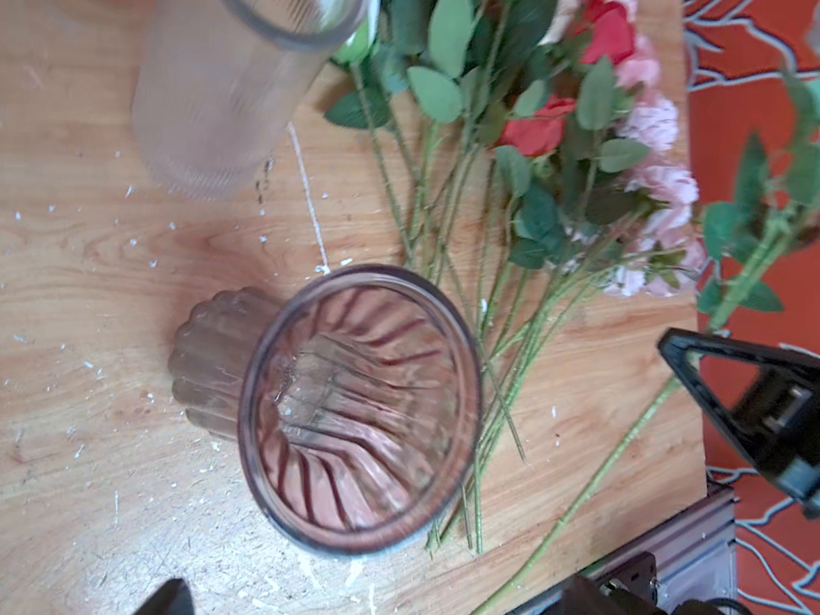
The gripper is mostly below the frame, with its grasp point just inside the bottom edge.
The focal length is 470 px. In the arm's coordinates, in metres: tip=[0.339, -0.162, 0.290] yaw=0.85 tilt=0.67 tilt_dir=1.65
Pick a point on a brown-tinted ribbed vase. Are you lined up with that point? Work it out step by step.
Brown-tinted ribbed vase: at (347, 476)
Where the gripper would land if lowered vertically: (275, 506)
Error right in the picture ≈ 0.037 m
Error up in the picture ≈ -0.002 m
Picture right, in the arm's axes = (cos(yaw), sin(yaw)) = (cos(0.85), sin(0.85)) = (0.660, 0.751)
Picture up, in the arm's axes = (-sin(yaw), cos(yaw)) = (-0.751, 0.660)
Move = error right × picture right + error up × picture up = 0.037 × (0.660, 0.751) + (-0.002) × (-0.751, 0.660) = (0.026, 0.026) m
New position = tip + move = (0.339, -0.162) + (0.026, 0.026) = (0.365, -0.136) m
Length of the move = √(0.026² + 0.026²) = 0.037 m
Lined up (within 0.02 m)? 0.037 ≥ 0.02, so no
